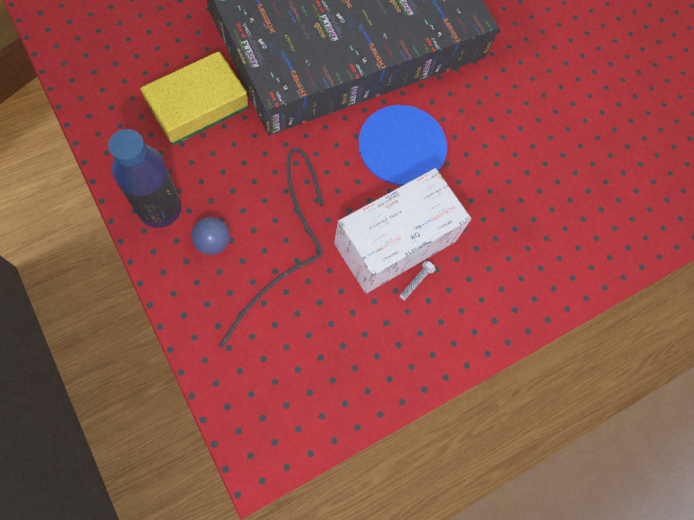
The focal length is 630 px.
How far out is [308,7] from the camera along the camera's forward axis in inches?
28.05

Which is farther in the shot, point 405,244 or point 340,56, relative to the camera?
point 340,56

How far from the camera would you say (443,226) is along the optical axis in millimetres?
625

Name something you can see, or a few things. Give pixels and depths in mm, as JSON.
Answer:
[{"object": "ball", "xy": [210, 235], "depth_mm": 637}, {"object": "sponge", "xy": [196, 98], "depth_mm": 691}, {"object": "box", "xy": [400, 230], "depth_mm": 620}]

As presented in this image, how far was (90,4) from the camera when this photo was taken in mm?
758

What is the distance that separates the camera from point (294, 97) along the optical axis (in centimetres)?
67.4

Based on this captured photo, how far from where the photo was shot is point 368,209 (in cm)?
62.5

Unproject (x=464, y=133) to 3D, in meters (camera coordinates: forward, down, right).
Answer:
(0.741, -0.150, 0.139)

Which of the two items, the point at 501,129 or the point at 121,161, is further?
the point at 501,129

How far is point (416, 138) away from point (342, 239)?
17.2cm

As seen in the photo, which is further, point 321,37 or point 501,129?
point 501,129

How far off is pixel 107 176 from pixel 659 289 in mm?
1302

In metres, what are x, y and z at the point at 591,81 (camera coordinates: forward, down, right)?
(0.779, -0.223, 0.305)

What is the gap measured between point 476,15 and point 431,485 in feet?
3.15

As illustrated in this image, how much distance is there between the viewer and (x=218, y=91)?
27.38 inches

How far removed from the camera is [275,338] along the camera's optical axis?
2.127 ft

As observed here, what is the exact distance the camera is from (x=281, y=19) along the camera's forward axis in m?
0.70

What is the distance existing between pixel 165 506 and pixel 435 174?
0.97m
